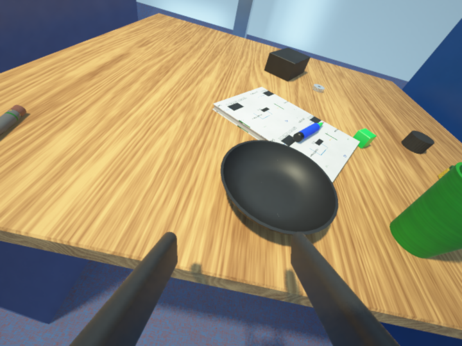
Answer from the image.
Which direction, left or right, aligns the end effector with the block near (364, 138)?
right

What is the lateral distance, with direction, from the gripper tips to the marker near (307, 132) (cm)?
11.2 centimetres right

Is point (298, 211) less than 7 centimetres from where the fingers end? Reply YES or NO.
NO

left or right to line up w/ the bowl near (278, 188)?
right

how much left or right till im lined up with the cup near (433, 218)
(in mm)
193 millimetres right

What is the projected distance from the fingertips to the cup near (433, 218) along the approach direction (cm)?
7.8 centimetres

